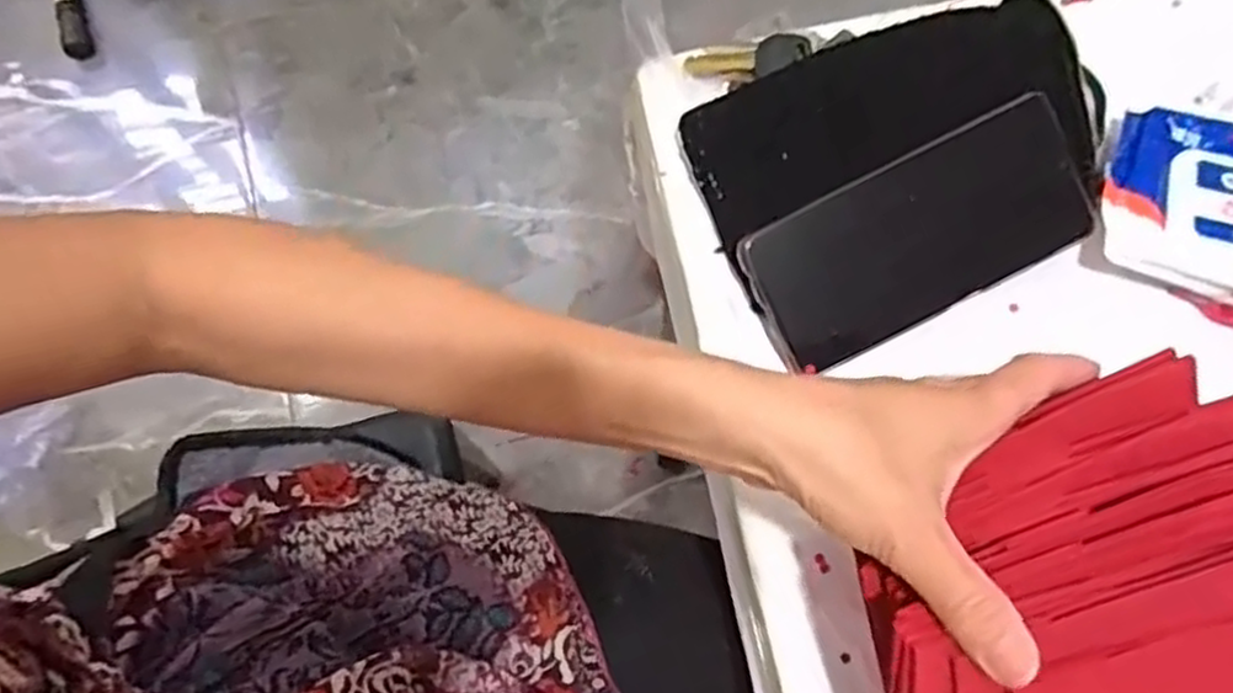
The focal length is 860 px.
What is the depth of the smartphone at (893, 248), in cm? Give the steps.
Edge pixels: (759, 316), (1072, 155)
True size parallel to the image plane ≈ 17.4 cm
Size in pixels = √((1072 - 759)² + (316 - 155)²) = 352 px
Distance from the camera = focal length × true size / size in pixels = 860 × 17.4 / 352 = 42.5 cm
